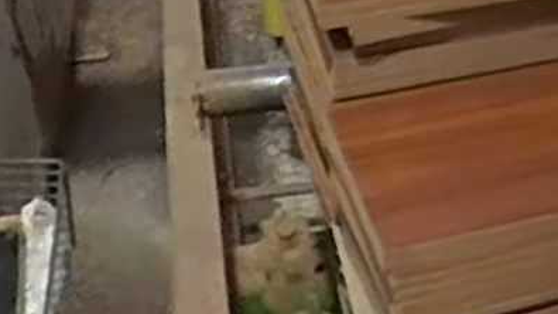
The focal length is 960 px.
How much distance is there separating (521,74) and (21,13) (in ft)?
4.03

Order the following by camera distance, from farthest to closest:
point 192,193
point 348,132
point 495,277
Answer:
point 192,193 → point 348,132 → point 495,277

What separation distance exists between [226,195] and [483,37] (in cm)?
99.1

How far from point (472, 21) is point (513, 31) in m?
0.04

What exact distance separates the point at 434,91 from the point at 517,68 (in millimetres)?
84

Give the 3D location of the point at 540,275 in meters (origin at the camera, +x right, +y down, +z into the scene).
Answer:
(0.201, 0.091, 0.732)

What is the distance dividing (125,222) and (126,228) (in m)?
0.02

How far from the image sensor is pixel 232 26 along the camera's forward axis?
262.5 centimetres

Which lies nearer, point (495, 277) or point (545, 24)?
point (495, 277)

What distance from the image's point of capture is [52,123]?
6.593 feet

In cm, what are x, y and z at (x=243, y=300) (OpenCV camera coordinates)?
(-4.8, 19.7, 134.1)

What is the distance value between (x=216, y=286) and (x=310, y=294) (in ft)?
1.14

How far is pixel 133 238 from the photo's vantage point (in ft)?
6.46

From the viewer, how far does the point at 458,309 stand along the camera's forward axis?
71.9 cm

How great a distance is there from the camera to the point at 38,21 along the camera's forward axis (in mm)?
2041

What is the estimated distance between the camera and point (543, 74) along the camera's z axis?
2.836 feet

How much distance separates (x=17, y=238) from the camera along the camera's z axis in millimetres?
763

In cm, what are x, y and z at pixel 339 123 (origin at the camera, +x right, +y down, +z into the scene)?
(5.3, -2.9, 83.5)

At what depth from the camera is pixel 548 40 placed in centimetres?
87.3

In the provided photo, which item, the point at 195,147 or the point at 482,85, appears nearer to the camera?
the point at 482,85

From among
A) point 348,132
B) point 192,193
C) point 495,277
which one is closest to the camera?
point 495,277

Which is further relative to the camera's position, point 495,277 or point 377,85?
point 377,85

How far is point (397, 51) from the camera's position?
34.01 inches
